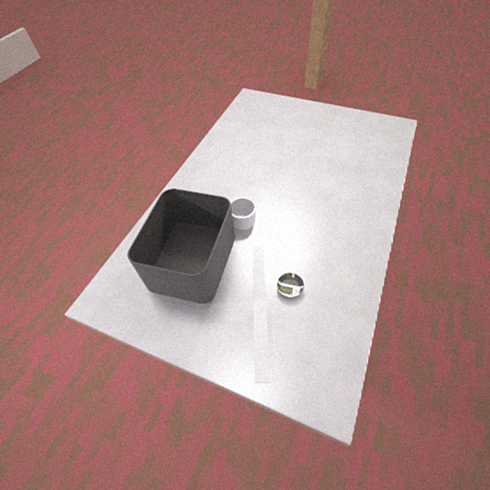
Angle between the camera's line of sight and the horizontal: 54 deg
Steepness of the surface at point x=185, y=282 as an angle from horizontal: 90 deg
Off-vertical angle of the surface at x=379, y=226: 90 deg
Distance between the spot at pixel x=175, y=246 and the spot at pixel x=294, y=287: 282 mm
